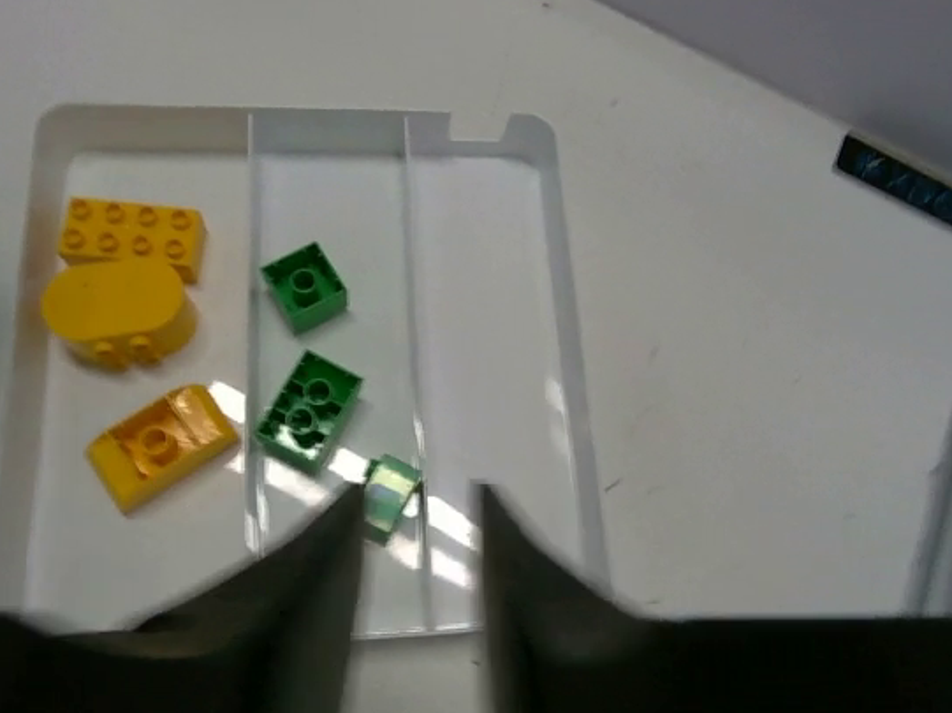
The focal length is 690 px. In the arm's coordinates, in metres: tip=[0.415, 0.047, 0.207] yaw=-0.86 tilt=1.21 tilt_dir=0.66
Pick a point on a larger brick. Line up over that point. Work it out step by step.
Larger brick: at (308, 411)
Where the gripper would land: (388, 583)
Offset right in the image ≈ -0.040 m
Offset up in the image ≈ 0.076 m
Image right, in the arm's axes = (cos(yaw), sin(yaw)) = (cos(-0.86), sin(-0.86)) = (0.652, -0.758)
Image up, in the arm's axes = (-sin(yaw), cos(yaw)) = (0.758, 0.652)
Move = offset right × image right + offset up × image up = -0.040 × (0.652, -0.758) + 0.076 × (0.758, 0.652) = (0.032, 0.080) m
New position = tip + move = (0.415, 0.047) + (0.032, 0.080) = (0.447, 0.127) m
Length of the move = √(0.032² + 0.080²) = 0.086 m
Lined up to begin with (within 0.02 m)? 0.086 ≥ 0.02, so no
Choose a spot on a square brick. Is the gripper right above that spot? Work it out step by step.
Square brick: at (305, 286)
Where the gripper would land: (388, 583)
Offset right in the image ≈ -0.049 m
Offset up in the image ≈ 0.147 m
Image right, in the arm's axes = (cos(yaw), sin(yaw)) = (cos(-0.86), sin(-0.86)) = (0.652, -0.758)
Image up, in the arm's axes = (-sin(yaw), cos(yaw)) = (0.758, 0.652)
Move = offset right × image right + offset up × image up = -0.049 × (0.652, -0.758) + 0.147 × (0.758, 0.652) = (0.079, 0.133) m
New position = tip + move = (0.415, 0.047) + (0.079, 0.133) = (0.494, 0.180) m
Length of the move = √(0.079² + 0.133²) = 0.155 m
Lined up (within 0.02 m)? 0.155 ≥ 0.02, so no
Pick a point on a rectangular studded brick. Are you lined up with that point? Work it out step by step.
Rectangular studded brick: at (132, 236)
Where the gripper would land: (388, 583)
Offset right in the image ≈ -0.132 m
Offset up in the image ≈ 0.160 m
Image right, in the arm's axes = (cos(yaw), sin(yaw)) = (cos(-0.86), sin(-0.86)) = (0.652, -0.758)
Image up, in the arm's axes = (-sin(yaw), cos(yaw)) = (0.758, 0.652)
Move = offset right × image right + offset up × image up = -0.132 × (0.652, -0.758) + 0.160 × (0.758, 0.652) = (0.035, 0.204) m
New position = tip + move = (0.415, 0.047) + (0.035, 0.204) = (0.450, 0.251) m
Length of the move = √(0.035² + 0.204²) = 0.207 m
Lined up (within 0.02 m)? 0.207 ≥ 0.02, so no
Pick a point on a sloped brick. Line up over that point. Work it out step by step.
Sloped brick: at (161, 444)
Where the gripper would land: (388, 583)
Offset right in the image ≈ -0.107 m
Offset up in the image ≈ 0.059 m
Image right, in the arm's axes = (cos(yaw), sin(yaw)) = (cos(-0.86), sin(-0.86)) = (0.652, -0.758)
Image up, in the arm's axes = (-sin(yaw), cos(yaw)) = (0.758, 0.652)
Move = offset right × image right + offset up × image up = -0.107 × (0.652, -0.758) + 0.059 × (0.758, 0.652) = (-0.025, 0.120) m
New position = tip + move = (0.415, 0.047) + (-0.025, 0.120) = (0.390, 0.167) m
Length of the move = √((-0.025)² + 0.120²) = 0.123 m
Lined up to begin with (within 0.02 m)? 0.123 ≥ 0.02, so no
